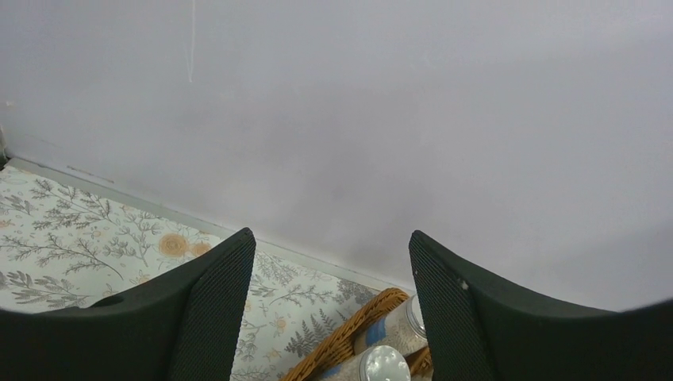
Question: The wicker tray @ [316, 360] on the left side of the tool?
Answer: Yes

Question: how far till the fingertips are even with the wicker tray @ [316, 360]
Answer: Around 3.2 centimetres

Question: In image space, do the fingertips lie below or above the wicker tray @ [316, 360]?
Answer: Above

